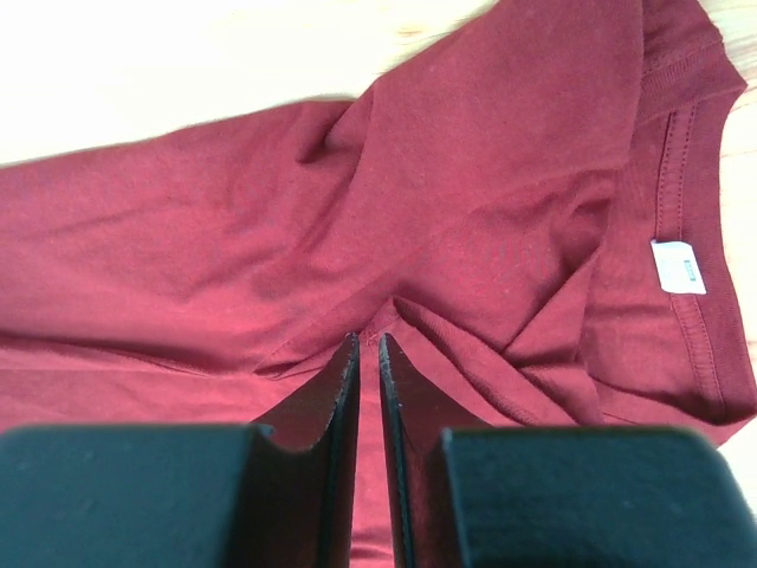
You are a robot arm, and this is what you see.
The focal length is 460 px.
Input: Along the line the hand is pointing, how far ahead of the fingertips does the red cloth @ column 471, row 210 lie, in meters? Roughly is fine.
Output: Something like 0.08m.
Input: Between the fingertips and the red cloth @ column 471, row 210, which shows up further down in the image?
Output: The fingertips are further down in the image.
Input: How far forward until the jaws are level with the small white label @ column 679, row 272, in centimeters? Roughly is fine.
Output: 6cm from the fingertips.
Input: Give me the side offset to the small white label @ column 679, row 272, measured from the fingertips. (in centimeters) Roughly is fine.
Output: It's 14cm to the right.
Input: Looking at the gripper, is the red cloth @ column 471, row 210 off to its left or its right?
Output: Right, judging by the image.
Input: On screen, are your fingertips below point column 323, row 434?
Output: No.
